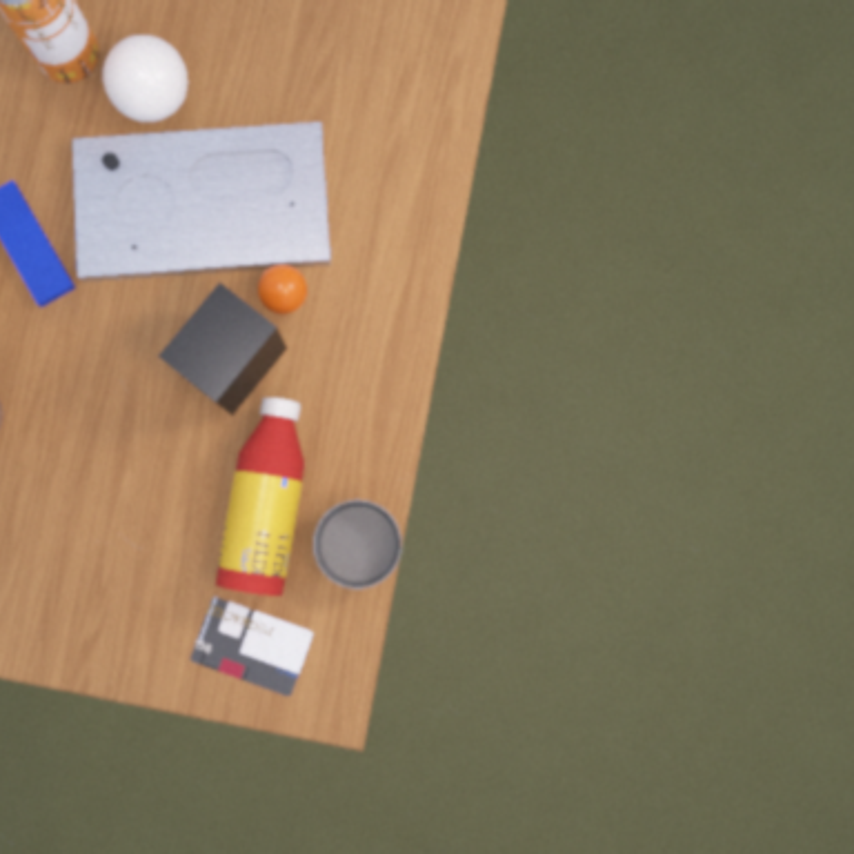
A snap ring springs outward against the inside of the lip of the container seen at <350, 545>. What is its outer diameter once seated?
6.6 cm.

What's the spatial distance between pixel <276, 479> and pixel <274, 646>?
14.0 cm.

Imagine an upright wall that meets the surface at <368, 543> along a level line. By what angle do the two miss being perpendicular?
0 deg.

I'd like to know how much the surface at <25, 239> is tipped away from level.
0 deg.

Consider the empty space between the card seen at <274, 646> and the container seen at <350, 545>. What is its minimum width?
4.8 cm.

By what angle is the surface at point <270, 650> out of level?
0 deg.

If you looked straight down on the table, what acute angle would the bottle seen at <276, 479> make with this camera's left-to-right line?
81 deg.

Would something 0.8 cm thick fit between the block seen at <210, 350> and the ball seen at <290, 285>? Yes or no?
Yes.

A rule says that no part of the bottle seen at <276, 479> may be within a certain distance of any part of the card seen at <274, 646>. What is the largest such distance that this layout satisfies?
1.4 cm.

